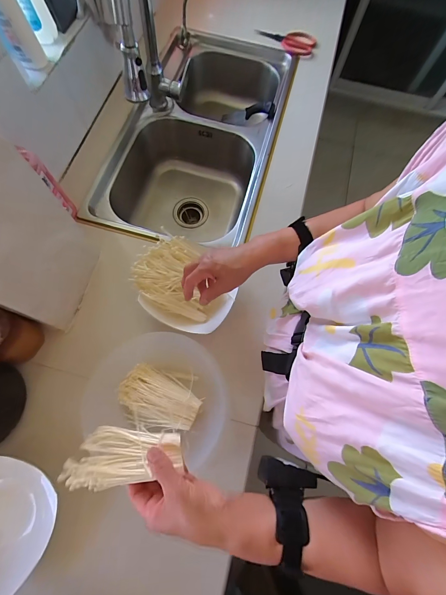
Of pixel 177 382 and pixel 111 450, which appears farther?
pixel 177 382

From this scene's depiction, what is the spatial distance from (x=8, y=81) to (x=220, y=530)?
845 millimetres

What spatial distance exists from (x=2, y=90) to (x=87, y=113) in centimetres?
17.7

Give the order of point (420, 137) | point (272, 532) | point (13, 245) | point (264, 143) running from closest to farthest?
1. point (272, 532)
2. point (13, 245)
3. point (264, 143)
4. point (420, 137)

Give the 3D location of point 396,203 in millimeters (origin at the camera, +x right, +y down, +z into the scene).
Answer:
(169, -92, 279)

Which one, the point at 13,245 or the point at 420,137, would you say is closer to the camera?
the point at 13,245

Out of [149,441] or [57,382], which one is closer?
[149,441]

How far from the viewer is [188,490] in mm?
332

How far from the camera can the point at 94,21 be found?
692mm

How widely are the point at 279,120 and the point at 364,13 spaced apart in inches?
50.25

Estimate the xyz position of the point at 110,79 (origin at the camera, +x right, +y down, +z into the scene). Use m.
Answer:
(-0.304, -0.589, 0.777)

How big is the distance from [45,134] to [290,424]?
0.826 meters

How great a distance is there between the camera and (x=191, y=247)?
1.977 ft

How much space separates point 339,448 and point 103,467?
0.920 ft

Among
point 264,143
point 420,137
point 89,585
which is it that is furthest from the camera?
point 420,137

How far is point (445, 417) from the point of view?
0.593 feet

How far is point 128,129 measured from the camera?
2.619 ft

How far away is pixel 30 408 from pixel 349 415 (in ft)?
1.811

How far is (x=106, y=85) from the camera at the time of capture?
76.1 centimetres

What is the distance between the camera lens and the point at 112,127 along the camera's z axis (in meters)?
0.778

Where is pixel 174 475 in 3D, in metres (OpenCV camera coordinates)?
(-0.058, 0.211, 0.341)

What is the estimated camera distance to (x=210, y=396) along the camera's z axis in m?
0.557

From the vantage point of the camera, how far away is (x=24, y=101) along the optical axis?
61.3cm
